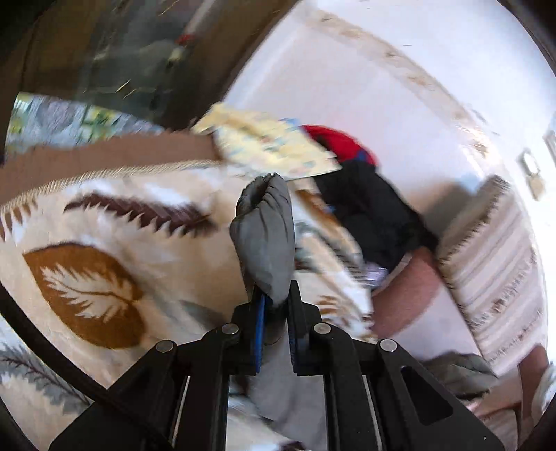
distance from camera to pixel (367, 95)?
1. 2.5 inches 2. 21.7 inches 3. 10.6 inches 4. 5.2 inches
2
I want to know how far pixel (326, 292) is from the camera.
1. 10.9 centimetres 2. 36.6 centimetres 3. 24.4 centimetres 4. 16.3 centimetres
2
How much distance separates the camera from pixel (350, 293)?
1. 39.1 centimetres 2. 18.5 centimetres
1
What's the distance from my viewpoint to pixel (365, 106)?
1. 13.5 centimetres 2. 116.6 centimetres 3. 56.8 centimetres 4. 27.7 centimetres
3
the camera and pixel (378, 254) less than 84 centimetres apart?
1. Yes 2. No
1
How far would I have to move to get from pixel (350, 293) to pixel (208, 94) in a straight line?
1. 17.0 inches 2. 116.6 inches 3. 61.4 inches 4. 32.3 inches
4
